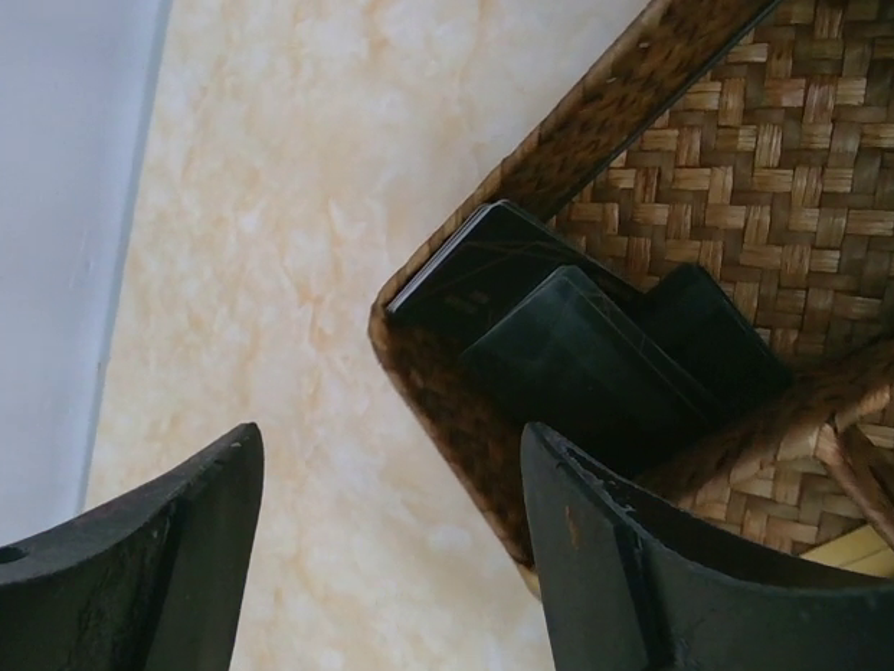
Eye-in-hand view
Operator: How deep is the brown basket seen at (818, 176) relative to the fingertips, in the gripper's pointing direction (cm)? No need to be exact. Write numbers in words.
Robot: ten centimetres
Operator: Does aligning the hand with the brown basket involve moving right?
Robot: yes
